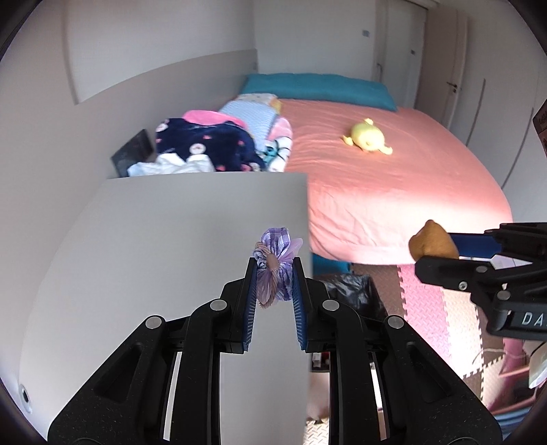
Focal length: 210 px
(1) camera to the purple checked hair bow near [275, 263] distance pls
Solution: 10.6 cm or so.
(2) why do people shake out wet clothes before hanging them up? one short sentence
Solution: Shaking them out reduces wrinkles and helps them dry faster.
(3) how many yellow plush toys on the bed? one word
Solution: One
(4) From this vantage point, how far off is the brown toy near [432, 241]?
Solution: Roughly 10.6 cm.
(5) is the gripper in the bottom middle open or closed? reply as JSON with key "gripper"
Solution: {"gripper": "closed"}
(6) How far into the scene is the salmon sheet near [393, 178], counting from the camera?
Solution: Roughly 82.0 cm from the viewpoint.
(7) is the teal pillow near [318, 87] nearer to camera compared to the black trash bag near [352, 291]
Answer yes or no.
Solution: No
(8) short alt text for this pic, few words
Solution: Robot gripper holding a patterned cloth in a bedroom
